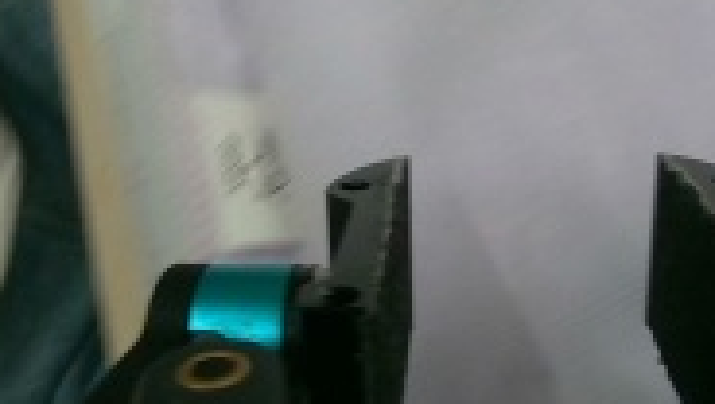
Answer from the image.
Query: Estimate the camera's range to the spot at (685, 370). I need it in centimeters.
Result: Close to 9.4 centimeters.
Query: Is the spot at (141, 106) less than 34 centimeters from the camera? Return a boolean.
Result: True
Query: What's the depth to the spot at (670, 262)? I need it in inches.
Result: Roughly 4.1 inches from the viewpoint.
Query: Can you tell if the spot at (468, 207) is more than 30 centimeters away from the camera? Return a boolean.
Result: False
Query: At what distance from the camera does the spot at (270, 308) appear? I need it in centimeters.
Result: Somewhere near 8.0 centimeters.
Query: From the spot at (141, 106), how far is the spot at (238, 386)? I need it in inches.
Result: The distance is about 5.0 inches.
